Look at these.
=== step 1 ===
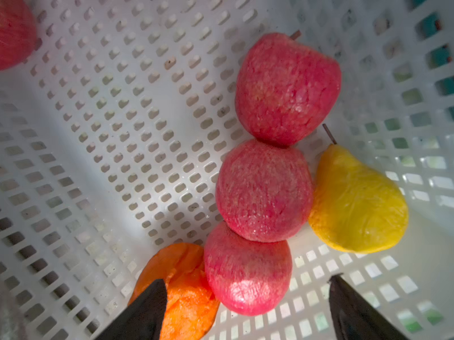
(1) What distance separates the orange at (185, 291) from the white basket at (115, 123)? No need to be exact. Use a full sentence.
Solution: The real-world distance between the orange at (185, 291) and the white basket at (115, 123) is approximately 13 cm.
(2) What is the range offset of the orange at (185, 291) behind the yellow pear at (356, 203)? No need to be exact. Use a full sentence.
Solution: The distance from the camera to the orange at (185, 291) exceeds that to the yellow pear at (356, 203) by 3 cm.
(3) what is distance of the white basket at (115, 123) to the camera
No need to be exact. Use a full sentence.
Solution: The distance between the camera and the white basket at (115, 123) comes out to 17 cm.
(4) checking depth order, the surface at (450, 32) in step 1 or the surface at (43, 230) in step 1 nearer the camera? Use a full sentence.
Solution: Of the surface at (450, 32) in step 1 and the surface at (43, 230) in step 1, the camera is closer to the surface at (450, 32) in step 1.
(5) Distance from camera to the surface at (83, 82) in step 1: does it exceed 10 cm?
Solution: yes
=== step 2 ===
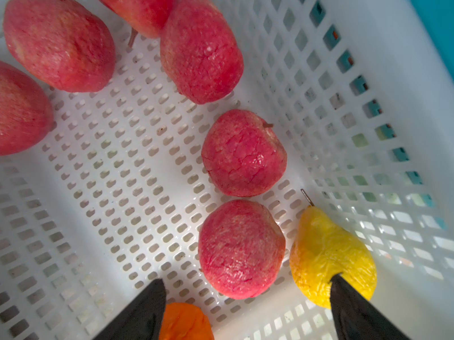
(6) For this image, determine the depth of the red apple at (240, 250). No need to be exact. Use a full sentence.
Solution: The camera is separated from the red apple at (240, 250) by 11 cm.
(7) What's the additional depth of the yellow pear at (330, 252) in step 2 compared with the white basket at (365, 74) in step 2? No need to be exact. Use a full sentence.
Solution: Depth-wise, the yellow pear at (330, 252) in step 2 exceeds the white basket at (365, 74) in step 2 by 4 cm.
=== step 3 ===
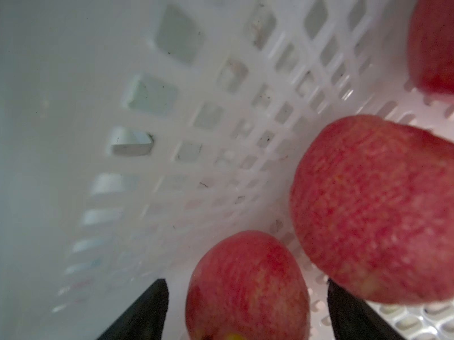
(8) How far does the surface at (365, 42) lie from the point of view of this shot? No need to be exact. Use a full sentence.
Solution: The range from the camera to the surface at (365, 42) is 6 cm.
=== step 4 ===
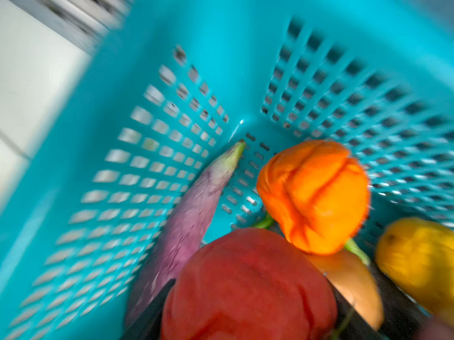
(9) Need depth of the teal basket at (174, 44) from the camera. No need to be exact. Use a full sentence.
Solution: Looking through the camera, the teal basket at (174, 44) is about 9 cm away.
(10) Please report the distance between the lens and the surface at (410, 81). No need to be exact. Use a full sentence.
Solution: Along the camera's viewing axis, the surface at (410, 81) is 7 cm out.
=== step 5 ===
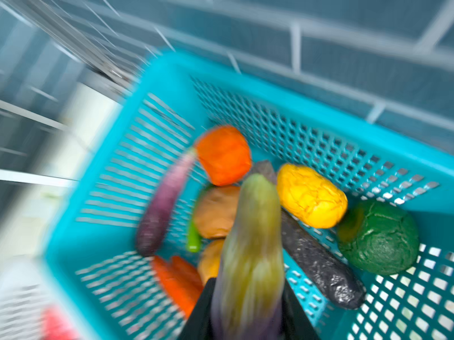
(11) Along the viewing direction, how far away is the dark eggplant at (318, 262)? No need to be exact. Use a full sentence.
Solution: The camera is separated from the dark eggplant at (318, 262) by 19 cm.
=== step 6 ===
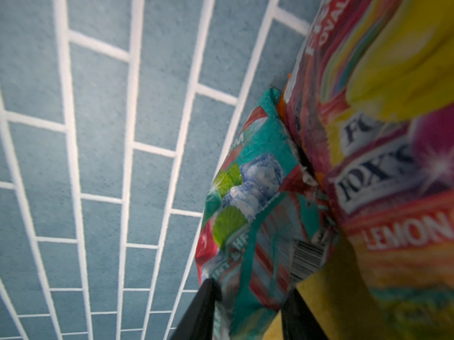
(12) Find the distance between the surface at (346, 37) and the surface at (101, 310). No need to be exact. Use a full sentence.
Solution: The surface at (346, 37) and the surface at (101, 310) are 41 cm apart.
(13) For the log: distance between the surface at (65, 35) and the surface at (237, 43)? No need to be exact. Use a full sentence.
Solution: As the crow flies, the surface at (65, 35) to the surface at (237, 43) is 11 cm.
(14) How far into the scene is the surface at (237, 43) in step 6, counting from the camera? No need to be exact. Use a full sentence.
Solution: Seen from the camera, the surface at (237, 43) in step 6 lies at a depth of 14 cm.
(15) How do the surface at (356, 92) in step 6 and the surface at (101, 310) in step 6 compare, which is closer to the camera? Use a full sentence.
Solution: Of the surface at (356, 92) in step 6 and the surface at (101, 310) in step 6, the lower depth value goes to the surface at (356, 92) in step 6.
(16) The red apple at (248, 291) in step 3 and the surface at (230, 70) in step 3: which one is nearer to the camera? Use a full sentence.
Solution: For the red apple at (248, 291) in step 3 versus the surface at (230, 70) in step 3, closer to the camera is the surface at (230, 70) in step 3.
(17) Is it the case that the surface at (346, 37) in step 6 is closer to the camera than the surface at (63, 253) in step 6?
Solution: yes
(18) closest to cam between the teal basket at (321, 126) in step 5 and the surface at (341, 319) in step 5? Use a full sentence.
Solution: Out of the teal basket at (321, 126) in step 5 and the surface at (341, 319) in step 5, closest to the camera is the teal basket at (321, 126) in step 5.
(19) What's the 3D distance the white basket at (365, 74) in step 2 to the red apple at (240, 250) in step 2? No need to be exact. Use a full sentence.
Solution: The white basket at (365, 74) in step 2 and the red apple at (240, 250) in step 2 sit about 10 cm from each other.
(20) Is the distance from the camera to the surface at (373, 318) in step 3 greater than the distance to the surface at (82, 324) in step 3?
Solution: no
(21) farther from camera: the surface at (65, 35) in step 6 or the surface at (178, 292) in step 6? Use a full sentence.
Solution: For the surface at (65, 35) in step 6 versus the surface at (178, 292) in step 6, the deeper object is the surface at (178, 292) in step 6.
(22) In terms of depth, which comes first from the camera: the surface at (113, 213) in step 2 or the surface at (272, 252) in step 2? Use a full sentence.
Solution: Of the surface at (113, 213) in step 2 and the surface at (272, 252) in step 2, the shallower in depth is the surface at (272, 252) in step 2.
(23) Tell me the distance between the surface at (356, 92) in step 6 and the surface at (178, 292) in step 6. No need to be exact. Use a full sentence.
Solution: Going straight from the surface at (356, 92) in step 6 to the surface at (178, 292) in step 6 covers 34 cm.
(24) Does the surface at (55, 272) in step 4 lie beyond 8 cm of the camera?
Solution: yes
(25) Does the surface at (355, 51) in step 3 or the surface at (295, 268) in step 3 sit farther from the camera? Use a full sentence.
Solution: Between the surface at (355, 51) in step 3 and the surface at (295, 268) in step 3, the object deeper in the scene is the surface at (295, 268) in step 3.
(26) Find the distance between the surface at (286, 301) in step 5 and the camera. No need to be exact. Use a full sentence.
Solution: The image puts the surface at (286, 301) in step 5 at a depth of 7 cm.
